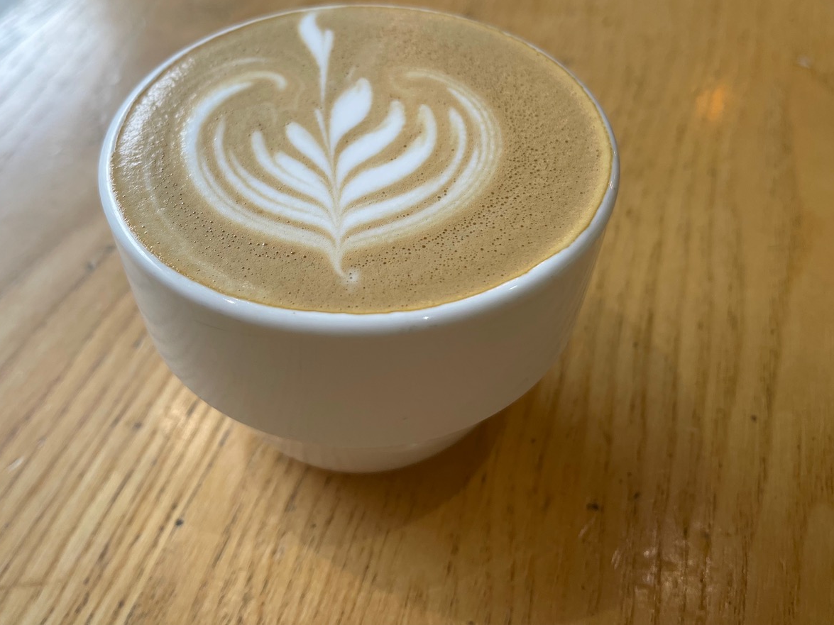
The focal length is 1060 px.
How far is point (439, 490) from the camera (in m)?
0.252
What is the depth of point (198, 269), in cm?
20.5
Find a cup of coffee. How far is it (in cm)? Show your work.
Pixel: (360, 222)
Endpoints: (113, 226), (607, 218)
Span in pixels = sqrt((607 - 113)**2 + (226 - 218)**2) = 494 px
True span ~ 10.1 cm
Distance from the camera = focal length * true span / span in pixels = 1060 * 10.1 / 494 = 21.7 cm
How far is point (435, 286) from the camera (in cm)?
20.1
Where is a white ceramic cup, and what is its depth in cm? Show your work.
Pixel: (360, 357)
Endpoints: (151, 335), (556, 357)
Span in pixels = sqrt((556 - 151)**2 + (357 - 335)**2) = 406 px
True span ~ 7.8 cm
Distance from the camera = focal length * true span / span in pixels = 1060 * 7.8 / 406 = 20.4 cm
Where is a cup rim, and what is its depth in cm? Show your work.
Pixel: (345, 318)
Endpoints: (106, 216), (592, 241)
Span in pixels = sqrt((592 - 106)**2 + (241 - 216)**2) = 487 px
True span ~ 9.0 cm
Distance from the camera = focal length * true span / span in pixels = 1060 * 9.0 / 487 = 19.6 cm
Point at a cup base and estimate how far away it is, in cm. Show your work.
Pixel: (363, 454)
Endpoints: (265, 441), (471, 428)
Span in pixels = sqrt((471 - 265)**2 + (441 - 428)**2) = 206 px
True span ~ 4.7 cm
Distance from the camera = focal length * true span / span in pixels = 1060 * 4.7 / 206 = 24.2 cm
